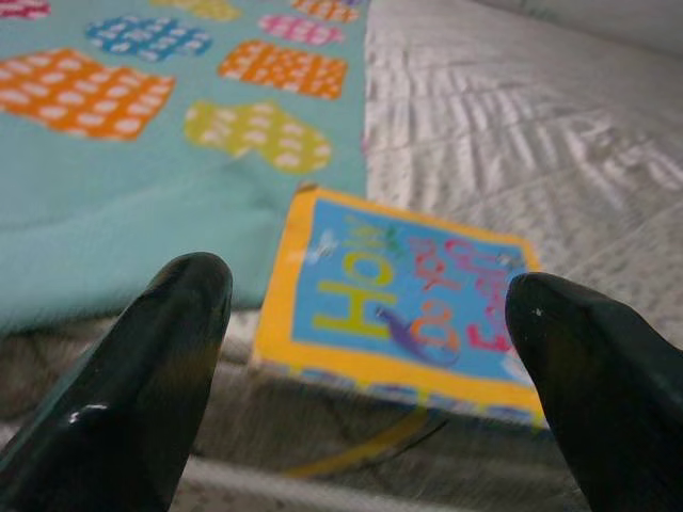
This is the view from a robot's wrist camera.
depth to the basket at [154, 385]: basket not visible
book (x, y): [407, 305]
